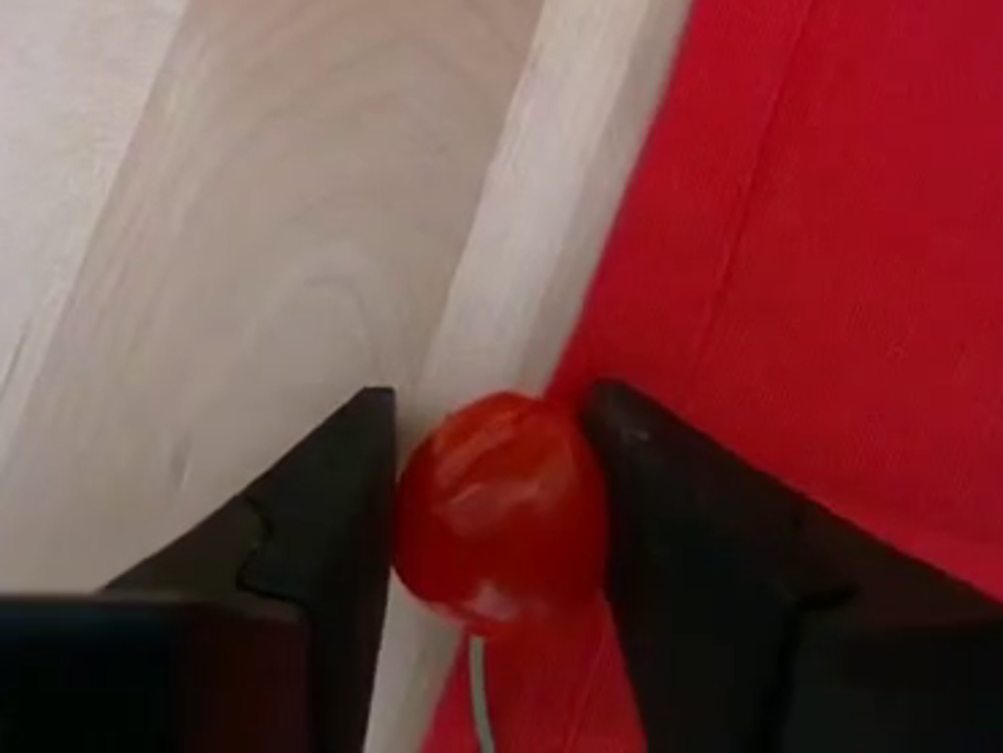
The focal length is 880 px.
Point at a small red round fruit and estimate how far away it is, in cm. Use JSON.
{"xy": [502, 510], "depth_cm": 8.9}
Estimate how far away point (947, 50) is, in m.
0.110
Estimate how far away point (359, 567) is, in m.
0.075
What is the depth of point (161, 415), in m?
0.105
